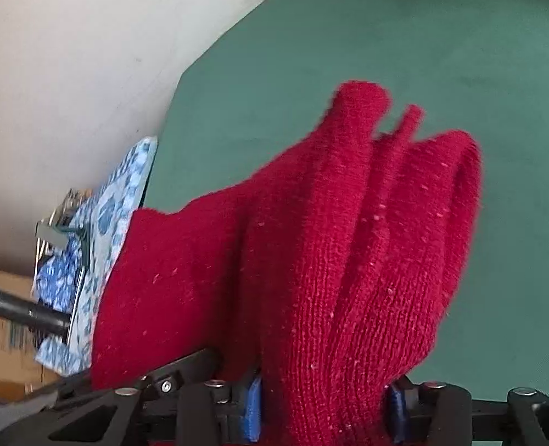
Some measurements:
> Depth order question: does the point at <223, 63> come after the point at <157, 62> going away from the camera?
A. Yes
B. No
B. No
> Which has the lower depth value, the point at <0, 132> or the point at <456, 348>?
A. the point at <456, 348>
B. the point at <0, 132>
A. the point at <456, 348>
> Tell me the depth offset from the point at <177, 162> to the point at <152, 106>.
A. 43.4 centimeters
B. 23.5 centimeters
B. 23.5 centimeters
> Say the depth of the point at <238, 105>.
A. 69.0 centimeters
B. 41.4 centimeters
B. 41.4 centimeters
> Say how far the point at <177, 162> is from the point at <157, 62>.
A. 24.2 centimeters
B. 14.9 centimeters
A. 24.2 centimeters
